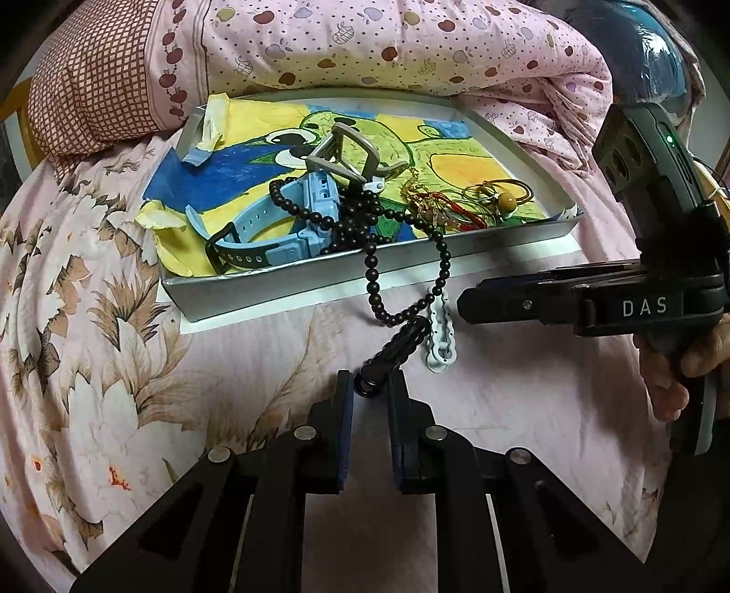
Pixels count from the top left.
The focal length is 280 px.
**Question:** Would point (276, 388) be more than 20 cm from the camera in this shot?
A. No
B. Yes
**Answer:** A

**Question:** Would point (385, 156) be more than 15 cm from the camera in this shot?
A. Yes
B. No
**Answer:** A

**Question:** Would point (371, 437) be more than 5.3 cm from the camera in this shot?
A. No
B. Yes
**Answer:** B

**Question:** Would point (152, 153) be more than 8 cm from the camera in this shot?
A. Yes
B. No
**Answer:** A

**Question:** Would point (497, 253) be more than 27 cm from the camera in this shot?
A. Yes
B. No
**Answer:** B

